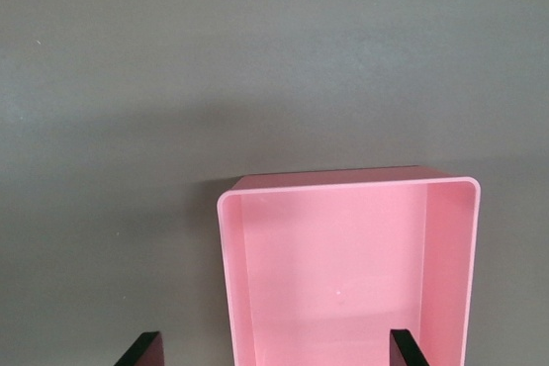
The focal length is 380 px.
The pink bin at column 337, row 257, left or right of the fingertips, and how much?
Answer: right: 0.057 m
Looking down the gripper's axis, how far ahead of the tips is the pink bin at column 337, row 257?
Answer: ~0.300 m
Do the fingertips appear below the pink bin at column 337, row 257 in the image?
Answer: yes
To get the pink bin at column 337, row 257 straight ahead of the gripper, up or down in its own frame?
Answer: down
